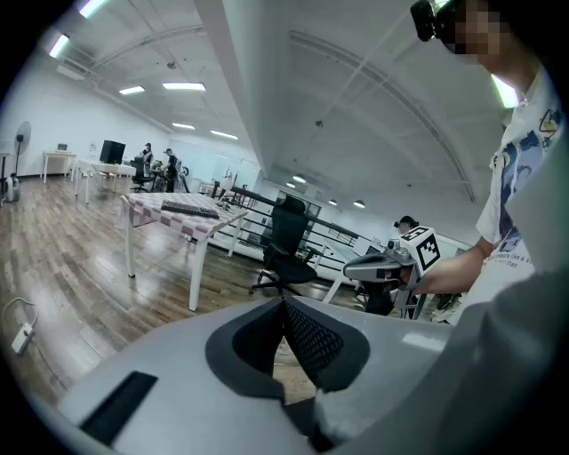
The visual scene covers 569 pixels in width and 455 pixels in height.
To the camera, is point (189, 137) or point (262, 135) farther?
point (189, 137)

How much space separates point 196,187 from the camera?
5.301 metres

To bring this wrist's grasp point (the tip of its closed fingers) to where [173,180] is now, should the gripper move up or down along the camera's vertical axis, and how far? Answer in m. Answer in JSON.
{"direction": "up", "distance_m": 1.666}

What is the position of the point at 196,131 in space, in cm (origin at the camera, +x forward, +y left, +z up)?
(489.9, 416.6, 460.5)

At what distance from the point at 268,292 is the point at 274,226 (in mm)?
850

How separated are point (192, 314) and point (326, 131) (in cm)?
398.9

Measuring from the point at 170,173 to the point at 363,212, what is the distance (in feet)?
28.577

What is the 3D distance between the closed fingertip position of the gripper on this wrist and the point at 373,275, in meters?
0.191

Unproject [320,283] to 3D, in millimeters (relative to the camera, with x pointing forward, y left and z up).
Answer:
(2335, -652, -996)

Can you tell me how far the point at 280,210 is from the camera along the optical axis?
156.3 cm

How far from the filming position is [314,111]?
86.41 inches

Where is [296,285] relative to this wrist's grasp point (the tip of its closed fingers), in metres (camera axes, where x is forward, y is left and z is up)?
(1.881, -0.170, -0.828)

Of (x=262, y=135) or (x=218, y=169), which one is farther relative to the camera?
(x=218, y=169)

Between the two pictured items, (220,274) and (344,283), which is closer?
(220,274)

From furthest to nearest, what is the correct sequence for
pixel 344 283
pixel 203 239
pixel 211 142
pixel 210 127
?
pixel 211 142 > pixel 210 127 > pixel 344 283 > pixel 203 239

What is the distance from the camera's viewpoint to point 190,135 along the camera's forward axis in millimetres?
5038

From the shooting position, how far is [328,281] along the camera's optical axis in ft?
8.034

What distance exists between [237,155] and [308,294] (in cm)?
628.7

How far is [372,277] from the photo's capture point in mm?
216

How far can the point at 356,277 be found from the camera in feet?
0.757

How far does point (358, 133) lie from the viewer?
7.917 feet

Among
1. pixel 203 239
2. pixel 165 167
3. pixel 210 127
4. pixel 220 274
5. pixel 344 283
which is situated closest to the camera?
pixel 203 239

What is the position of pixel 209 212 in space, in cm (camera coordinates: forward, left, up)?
(101.9, 62.0, 13.2)

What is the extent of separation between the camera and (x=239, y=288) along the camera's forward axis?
1.485 m

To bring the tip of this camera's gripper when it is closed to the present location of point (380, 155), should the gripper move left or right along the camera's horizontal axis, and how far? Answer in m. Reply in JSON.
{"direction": "right", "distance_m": 2.443}

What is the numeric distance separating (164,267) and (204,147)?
6.496 metres

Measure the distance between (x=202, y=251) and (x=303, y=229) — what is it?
1.303m
